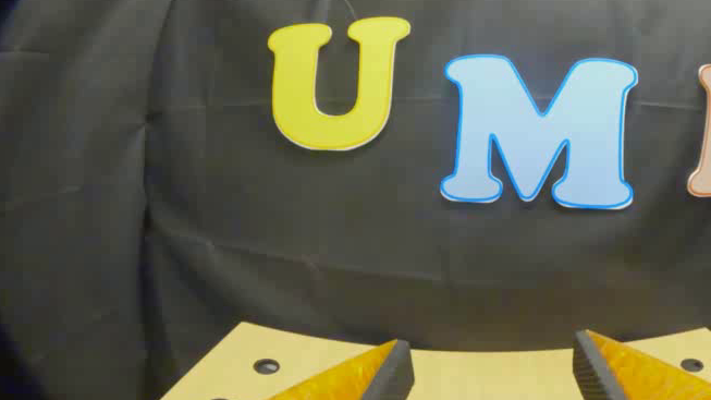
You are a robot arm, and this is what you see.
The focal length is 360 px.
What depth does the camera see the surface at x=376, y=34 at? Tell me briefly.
71.5 centimetres from the camera.
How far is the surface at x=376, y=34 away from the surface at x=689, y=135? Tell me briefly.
About 78.6 centimetres apart.
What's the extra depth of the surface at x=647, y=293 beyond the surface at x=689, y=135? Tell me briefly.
8.7 centimetres farther.
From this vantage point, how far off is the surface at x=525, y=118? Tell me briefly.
It's roughly 62.7 centimetres from the lens.
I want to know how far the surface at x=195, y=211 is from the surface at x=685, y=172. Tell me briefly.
roughly 129.9 centimetres
